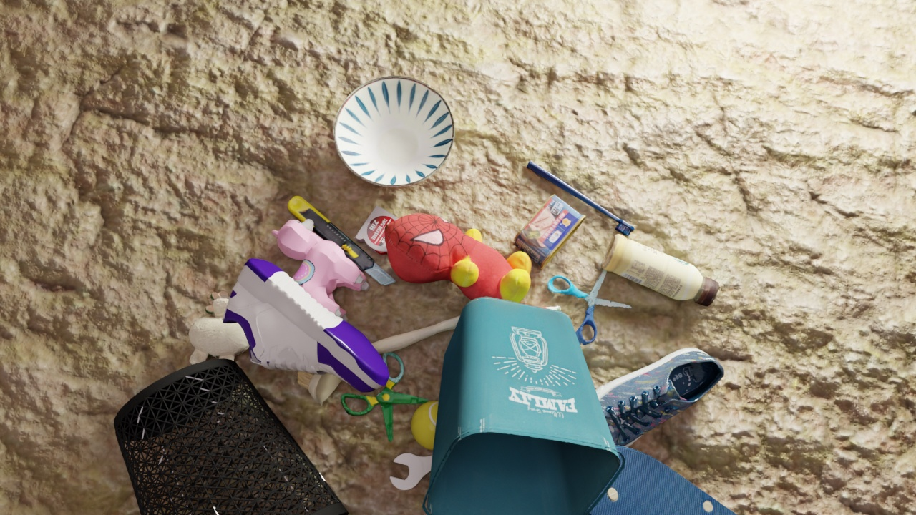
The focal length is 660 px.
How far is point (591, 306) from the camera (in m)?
0.958
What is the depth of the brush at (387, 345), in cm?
91.6
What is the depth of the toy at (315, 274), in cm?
94.2
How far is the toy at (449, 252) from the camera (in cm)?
92.2
